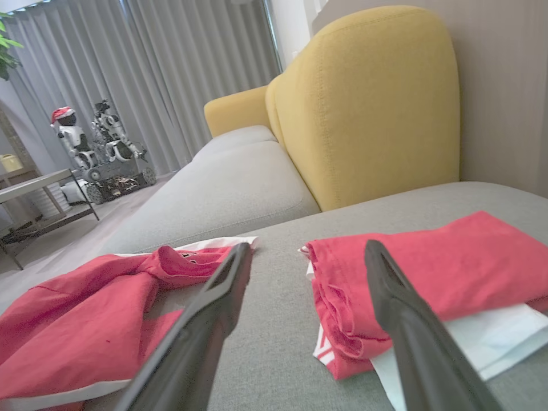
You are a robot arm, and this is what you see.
Operator: The low table near (x=2, y=200) — depth?
Options: 6.1 feet | 4.1 feet | 9.1 feet
Robot: 6.1 feet
Operator: Depth-wise, which is further back, the spot at pixel (x=418, y=398) or the crumpled garment near (x=71, y=325)?
Options: the spot at pixel (x=418, y=398) | the crumpled garment near (x=71, y=325)
Robot: the crumpled garment near (x=71, y=325)
Operator: Looking at this photo, is the spot at pixel (x=49, y=131) or the spot at pixel (x=0, y=135) farther from where the picture was taken?
Options: the spot at pixel (x=49, y=131) | the spot at pixel (x=0, y=135)
Robot: the spot at pixel (x=49, y=131)
